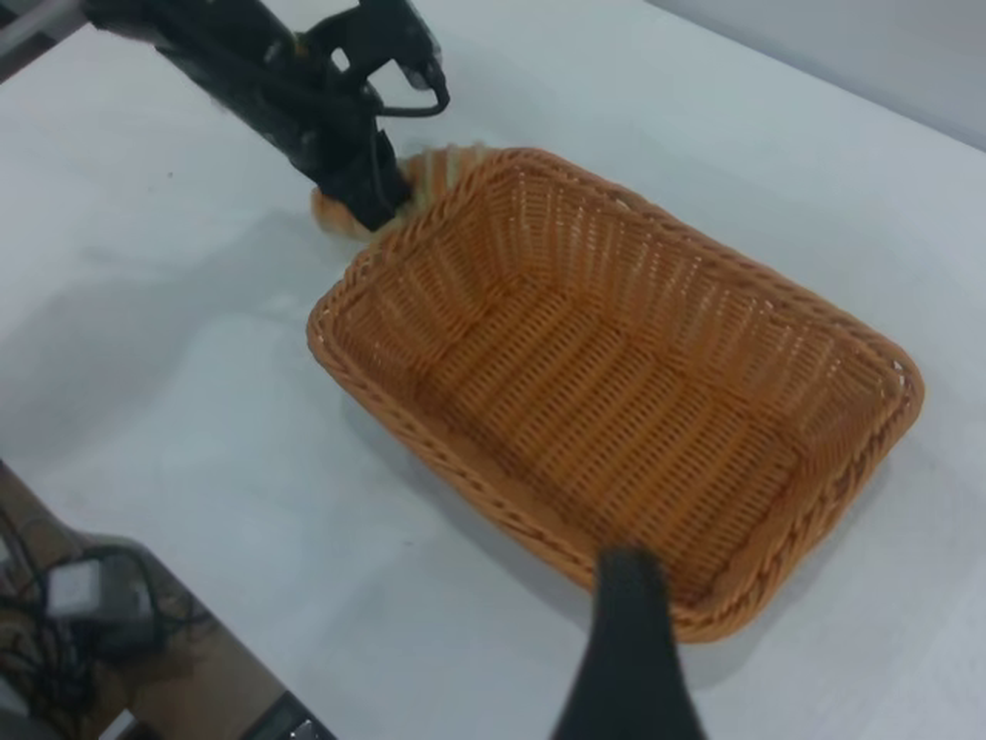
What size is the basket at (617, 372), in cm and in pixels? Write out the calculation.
Real size: about 29.5 cm
Opposite edges: (375, 241), (835, 524)
Size in pixels = sqrt((835 - 375)^2 + (524 - 241)^2) = 540 px
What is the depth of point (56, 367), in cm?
65.3
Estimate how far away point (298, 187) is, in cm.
71.3
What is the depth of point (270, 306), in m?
0.658
